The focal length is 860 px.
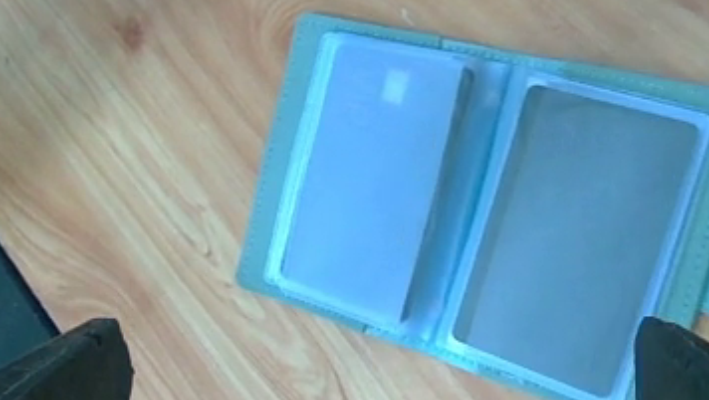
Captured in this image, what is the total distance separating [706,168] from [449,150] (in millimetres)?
79

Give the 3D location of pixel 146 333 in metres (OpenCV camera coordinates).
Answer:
(-0.084, 0.054, 0.346)

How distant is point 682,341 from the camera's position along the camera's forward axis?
12.4 cm

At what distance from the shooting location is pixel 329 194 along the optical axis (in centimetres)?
29.9

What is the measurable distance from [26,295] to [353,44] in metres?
0.191

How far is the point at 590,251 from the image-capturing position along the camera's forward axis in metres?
0.256

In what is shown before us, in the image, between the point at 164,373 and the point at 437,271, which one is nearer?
the point at 437,271

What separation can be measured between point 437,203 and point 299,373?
8.4 cm

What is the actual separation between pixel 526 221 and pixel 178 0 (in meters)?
0.174

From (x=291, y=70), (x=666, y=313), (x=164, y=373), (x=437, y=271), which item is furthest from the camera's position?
(x=164, y=373)

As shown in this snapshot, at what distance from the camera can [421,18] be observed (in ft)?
0.979

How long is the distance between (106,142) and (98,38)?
0.045 metres

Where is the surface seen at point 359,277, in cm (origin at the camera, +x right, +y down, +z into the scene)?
(0.2, 2.7, 29.0)

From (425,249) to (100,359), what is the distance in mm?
158

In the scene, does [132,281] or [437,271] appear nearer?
[437,271]

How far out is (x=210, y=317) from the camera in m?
0.332

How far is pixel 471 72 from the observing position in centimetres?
27.5

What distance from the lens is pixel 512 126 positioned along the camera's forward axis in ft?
0.889

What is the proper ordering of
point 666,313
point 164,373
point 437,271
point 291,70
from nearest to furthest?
point 666,313 < point 437,271 < point 291,70 < point 164,373

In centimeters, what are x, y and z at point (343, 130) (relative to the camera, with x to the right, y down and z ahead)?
(-0.3, -2.4, 29.8)

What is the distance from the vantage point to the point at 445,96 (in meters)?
0.280

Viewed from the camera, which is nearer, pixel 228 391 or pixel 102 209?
pixel 228 391

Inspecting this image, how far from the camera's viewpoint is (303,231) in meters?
0.302
